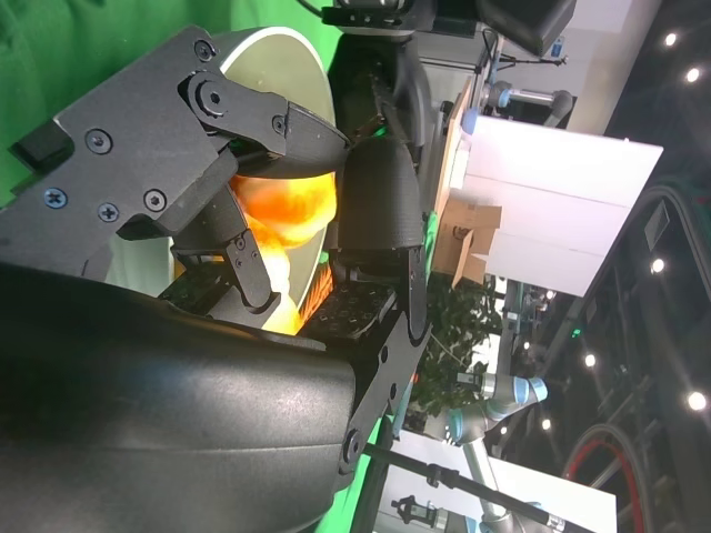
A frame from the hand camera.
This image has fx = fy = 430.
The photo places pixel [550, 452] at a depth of 5.1 m.
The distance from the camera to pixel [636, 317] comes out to 4.3 m.
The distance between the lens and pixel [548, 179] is 2.4 m.
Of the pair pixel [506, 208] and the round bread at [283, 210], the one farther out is pixel [506, 208].
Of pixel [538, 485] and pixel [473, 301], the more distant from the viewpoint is pixel [473, 301].
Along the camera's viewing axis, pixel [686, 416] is 3.3 m out.
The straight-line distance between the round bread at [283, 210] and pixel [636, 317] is 5.0 m.
